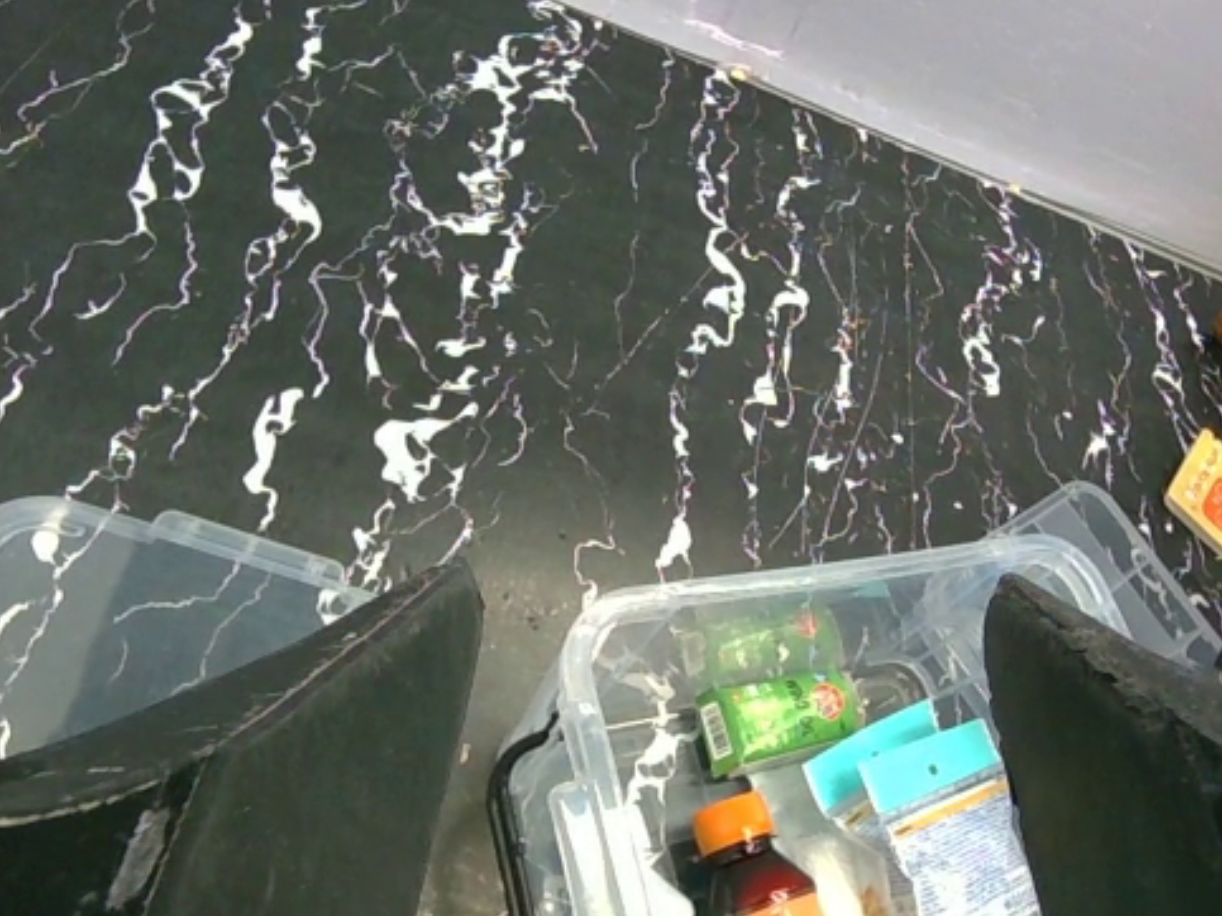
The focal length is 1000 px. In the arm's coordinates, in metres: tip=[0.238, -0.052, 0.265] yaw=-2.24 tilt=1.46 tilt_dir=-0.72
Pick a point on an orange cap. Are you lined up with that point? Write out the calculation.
Orange cap: pixel (742, 818)
Spot straight below the gripper: (442, 893)
Offset right in the image ≈ 0.099 m
Offset up in the image ≈ 0.028 m
Image right, in the arm's axes = (cos(yaw), sin(yaw)) = (cos(-2.24), sin(-2.24)) = (-0.620, -0.784)
Image up, in the arm's axes = (-sin(yaw), cos(yaw)) = (0.784, -0.620)
Move = offset right * image right + offset up * image up = 0.099 * (-0.620, -0.784) + 0.028 * (0.784, -0.620) = (-0.039, -0.095) m
Target = tip + move = (0.238, -0.052) + (-0.039, -0.095) = (0.199, -0.147) m
Distance to move = sqrt((-0.039)^2 + (-0.095)^2) = 0.103 m
Lined up (within 0.02 m)? 0.103 >= 0.02, so no
